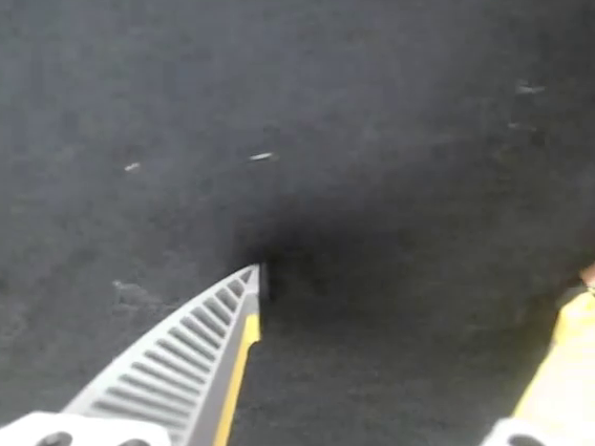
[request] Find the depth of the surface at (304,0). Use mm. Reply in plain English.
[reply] Looks like 83 millimetres.
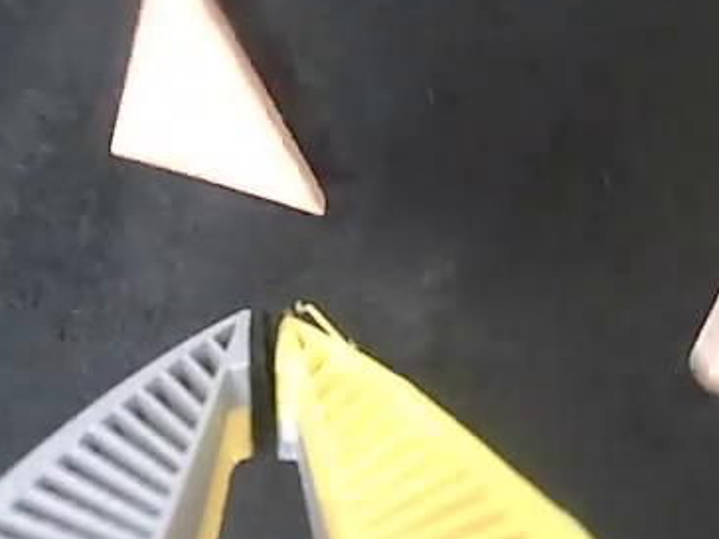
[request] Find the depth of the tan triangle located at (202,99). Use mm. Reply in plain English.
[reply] Looks like 139 millimetres.
